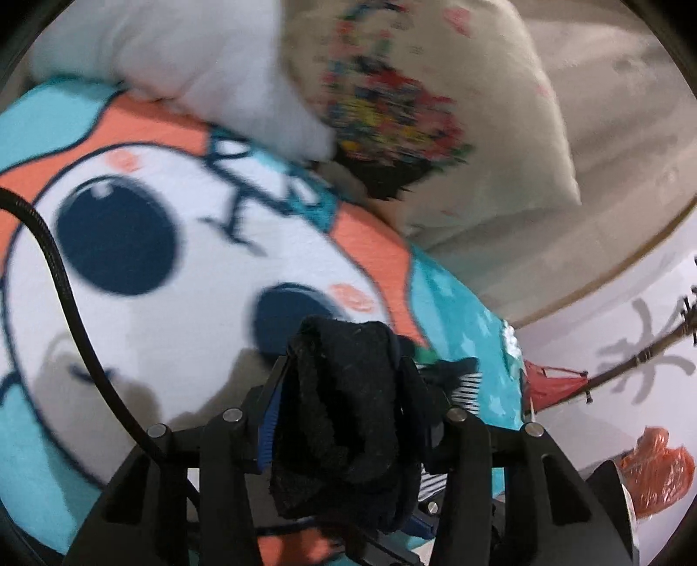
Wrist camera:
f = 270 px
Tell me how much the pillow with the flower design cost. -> I can't tell what the pillow cost from a photo.
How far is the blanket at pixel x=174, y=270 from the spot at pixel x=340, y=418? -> 5.2 inches
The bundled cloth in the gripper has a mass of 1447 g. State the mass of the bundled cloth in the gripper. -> The bundled cloth has a mass of 1447 g.
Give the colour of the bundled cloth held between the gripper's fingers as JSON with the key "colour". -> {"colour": "black"}
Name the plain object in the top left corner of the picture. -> A white pillow.
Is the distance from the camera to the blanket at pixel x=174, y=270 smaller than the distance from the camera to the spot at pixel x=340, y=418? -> No
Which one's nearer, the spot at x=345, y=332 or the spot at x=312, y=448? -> The spot at x=312, y=448
